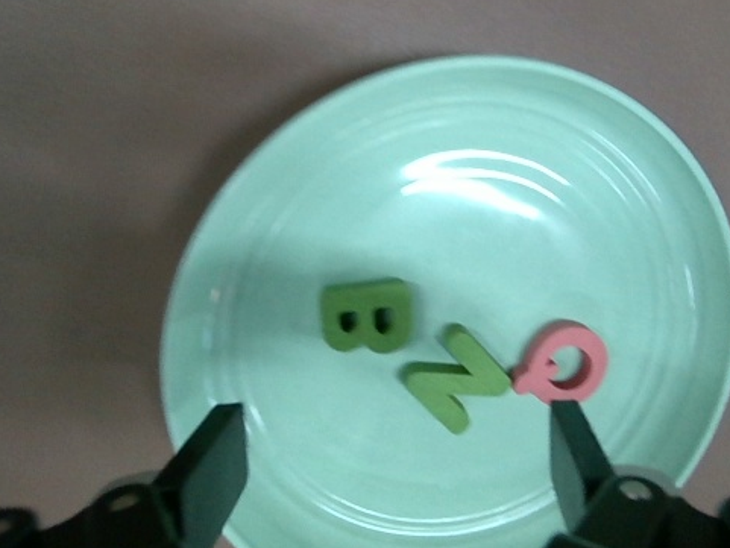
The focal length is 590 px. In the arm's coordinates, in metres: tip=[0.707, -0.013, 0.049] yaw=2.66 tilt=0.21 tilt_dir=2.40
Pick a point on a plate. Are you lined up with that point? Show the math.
Plate: pixel (509, 185)
Going straight down, the gripper lands at: (379, 355)
Offset right in the picture ≈ 0.046 m
Offset up in the picture ≈ 0.058 m
Picture right, in the arm's axes = (cos(yaw), sin(yaw)) = (cos(2.66), sin(2.66)) = (-0.886, 0.463)
Picture up, in the arm's axes = (-sin(yaw), cos(yaw)) = (-0.463, -0.886)
Move = offset right × picture right + offset up × picture up = 0.046 × (-0.886, 0.463) + 0.058 × (-0.463, -0.886) = (-0.068, -0.030) m
Target = tip + move = (0.707, -0.013) + (-0.068, -0.030) = (0.639, -0.043) m
Distance to move = √((-0.068)² + (-0.030)²) = 0.074 m
Lined up (within 0.02 m)? 0.074 ≥ 0.02, so no
